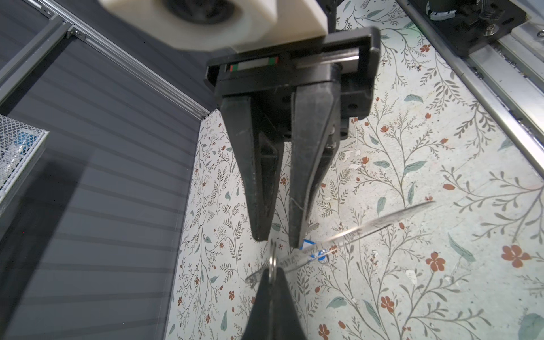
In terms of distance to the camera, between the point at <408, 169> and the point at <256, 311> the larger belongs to the point at <408, 169>.
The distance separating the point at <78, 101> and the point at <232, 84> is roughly 66.8 cm.
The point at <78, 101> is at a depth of 52.3 cm.
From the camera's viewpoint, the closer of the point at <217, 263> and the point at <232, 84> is the point at <232, 84>.
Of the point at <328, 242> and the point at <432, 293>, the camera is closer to the point at <432, 293>.
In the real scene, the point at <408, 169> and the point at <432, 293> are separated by 14.5 cm, point to point.
